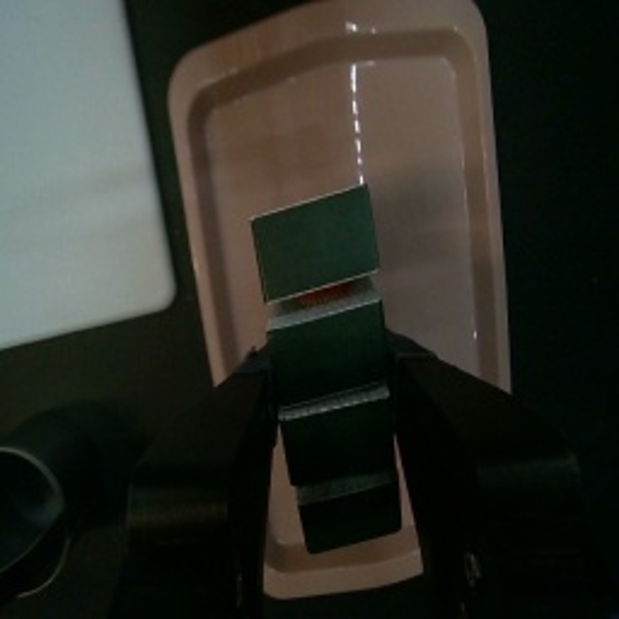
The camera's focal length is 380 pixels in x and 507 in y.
How far does the point at (136, 390) lie from the point of view of this shot? Roughly is fine.
Answer:
20 cm.
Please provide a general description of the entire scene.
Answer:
A black gripper is positioned around a row of dark green, block-like segments above a shallow, pinkish-beige tray with rounded corners. A flat white object occupies the upper left, and a dark object with a round rim is partly visible at the lower left. The surrounding surface is dark and the lighting is dim.
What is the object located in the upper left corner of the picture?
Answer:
It is a flat, white, panel-like object with a rounded corner.
Out of the spot at (322, 286) and the point at (15, 412), which is closer in?
Answer:
The spot at (322, 286).
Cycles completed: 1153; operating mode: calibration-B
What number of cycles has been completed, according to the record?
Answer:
1153 cycles
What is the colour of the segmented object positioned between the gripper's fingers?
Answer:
Dark green
How much distance separates the camera from the pink tray at (460, 194)? Roughly is fine.
Answer:
20 cm.
From where this photo was taken, how far away is the point at (88, 293)? Roughly is fine.
Answer:
19 cm.
